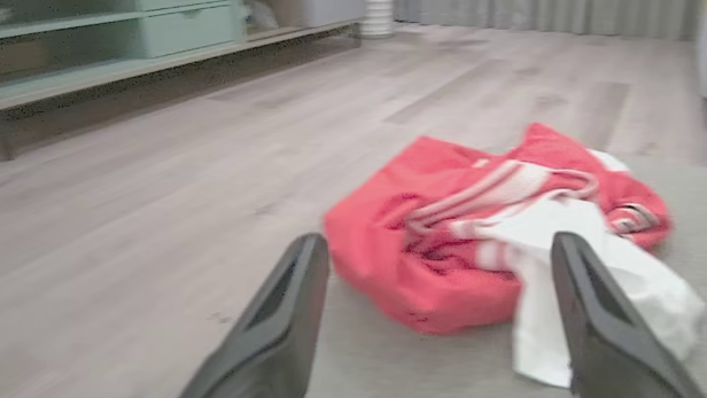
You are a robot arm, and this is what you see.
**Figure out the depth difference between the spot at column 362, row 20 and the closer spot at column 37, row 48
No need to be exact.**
Roughly 4 feet.

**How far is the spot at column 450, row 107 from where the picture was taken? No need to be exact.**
About 7 feet from the camera.

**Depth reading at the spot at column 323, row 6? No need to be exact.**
Around 9 feet.

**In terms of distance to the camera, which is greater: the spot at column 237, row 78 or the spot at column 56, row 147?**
Looks like the spot at column 237, row 78.

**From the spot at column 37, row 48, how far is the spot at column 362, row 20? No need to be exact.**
5 feet or so.

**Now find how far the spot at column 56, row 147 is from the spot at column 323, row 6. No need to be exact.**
Straight line: 5 feet.

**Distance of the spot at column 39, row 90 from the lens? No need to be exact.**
6 feet.

